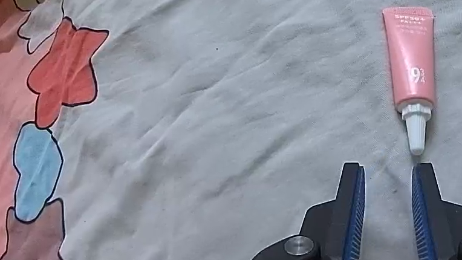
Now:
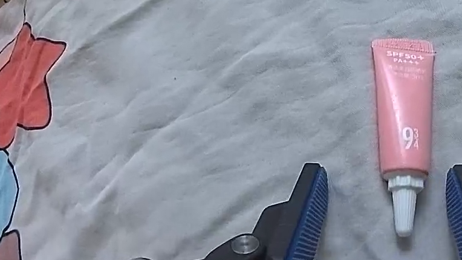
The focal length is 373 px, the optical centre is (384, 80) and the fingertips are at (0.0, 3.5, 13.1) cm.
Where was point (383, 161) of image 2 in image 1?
[397, 96]
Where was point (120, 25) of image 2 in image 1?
[162, 11]
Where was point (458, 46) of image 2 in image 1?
[453, 10]
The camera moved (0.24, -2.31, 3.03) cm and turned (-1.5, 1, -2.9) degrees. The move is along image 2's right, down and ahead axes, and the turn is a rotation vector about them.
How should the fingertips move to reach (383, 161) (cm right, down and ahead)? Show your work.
Same point in image 1: (397, 96)
Lens distortion: small
Without the rotation = (397, 96) rotated by (1.5, -1, 2.9) degrees = (390, 87)
Disparity in y = 87 - 161 = -74 px
Pixels from centre = 87 - 80 = 7 px
Depth = (focal length * move down - pixels from centre * move ahead) / disparity = (373 * (-2.31) - 7 * 3.03) / (-74) = (-861.63 - 21.21) / (-74) = -882.84 / (-74) = 11.9 cm
Right of the camera = (x - centre x) * depth / focal length = (383 - 384) * 11.9 / 373 = 0.0 cm
Down from the camera = (y - centre y) * depth / focal length = (161 - 80) * 11.9 / 373 = 2.6 cm
Offset = (right, down, depth) - fingertips = (0.0, 2.6, 11.9) - (0.0, 3.5, 13.1) = (0.0, -0.9, -1.2) cm
Between the fingers? maybe
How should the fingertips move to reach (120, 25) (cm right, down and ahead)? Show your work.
Same point in image 1: (162, 11)
Lens distortion: too large to triangulate
Estimated depth ≈ 15.0 cm
Right of the camera ≈ -13.2 cm
Down from the camera ≈ -2.8 cm
Offset = (right, down, depth) - fingertips = (-13.2, -2.8, 15.0) - (0.0, 3.5, 13.1) = (-13.2, -6.3, 1.9) cm
Between the fingers? no
